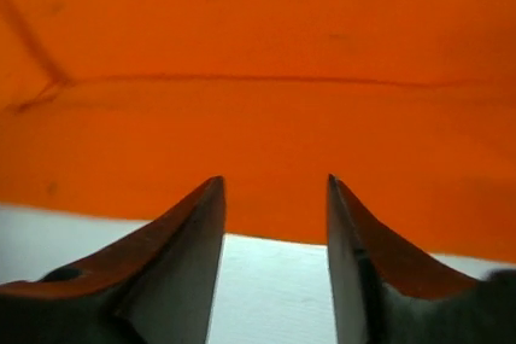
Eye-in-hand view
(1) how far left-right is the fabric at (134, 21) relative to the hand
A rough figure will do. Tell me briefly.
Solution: Measured left/right from the fingertips, the fabric at (134, 21) sits 11 cm left.
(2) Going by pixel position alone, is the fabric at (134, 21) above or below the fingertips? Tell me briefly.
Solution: In the image, the fabric at (134, 21) is above the fingertips.
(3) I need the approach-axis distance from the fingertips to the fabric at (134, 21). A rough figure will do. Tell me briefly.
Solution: Along the tool axis, the fabric at (134, 21) sits beyond the tool tip by 21 cm.
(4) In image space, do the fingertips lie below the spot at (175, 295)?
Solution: No.
